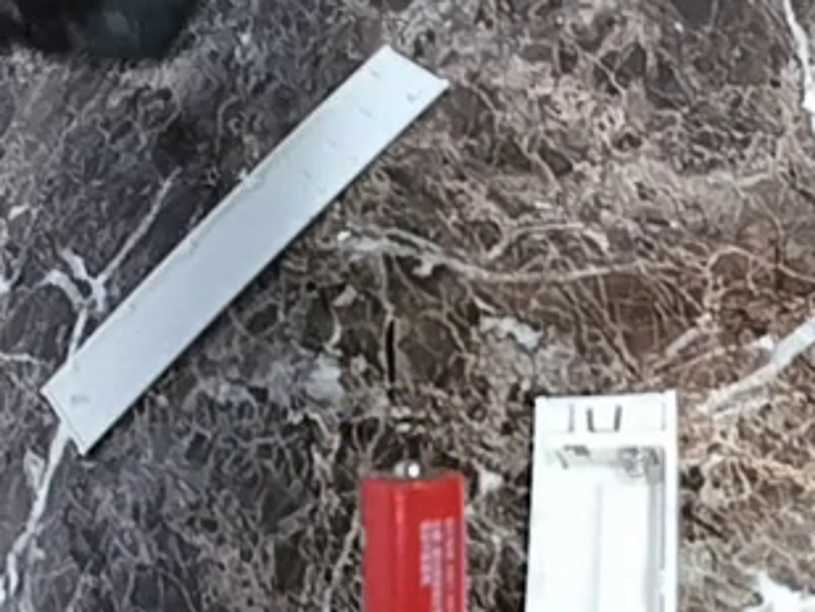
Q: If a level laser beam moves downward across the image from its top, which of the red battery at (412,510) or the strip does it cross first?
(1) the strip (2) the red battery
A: 1
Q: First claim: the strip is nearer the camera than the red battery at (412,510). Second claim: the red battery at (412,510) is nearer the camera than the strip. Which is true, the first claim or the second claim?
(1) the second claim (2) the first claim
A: 1
